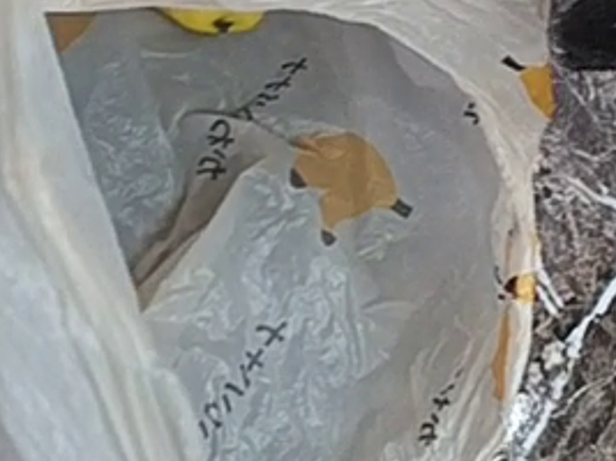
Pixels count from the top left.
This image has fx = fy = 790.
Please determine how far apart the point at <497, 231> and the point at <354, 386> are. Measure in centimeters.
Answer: 7 cm
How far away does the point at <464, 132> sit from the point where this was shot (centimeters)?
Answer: 29 cm
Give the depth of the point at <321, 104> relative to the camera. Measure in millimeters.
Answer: 294 mm
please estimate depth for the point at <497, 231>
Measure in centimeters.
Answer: 28 cm
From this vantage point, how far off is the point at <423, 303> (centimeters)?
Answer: 28 cm
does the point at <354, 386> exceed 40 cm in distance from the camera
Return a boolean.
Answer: False
